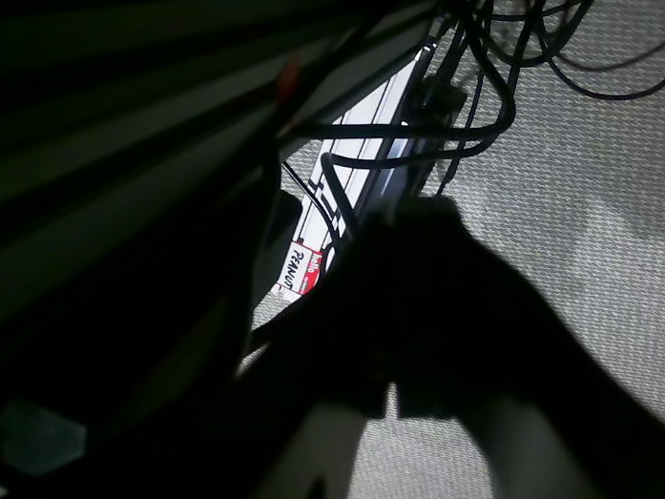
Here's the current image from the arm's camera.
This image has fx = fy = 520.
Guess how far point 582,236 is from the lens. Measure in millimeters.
I'd estimate 551 millimeters.
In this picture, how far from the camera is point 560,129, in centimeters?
50.6 centimeters or so.
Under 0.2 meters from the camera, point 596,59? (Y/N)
N
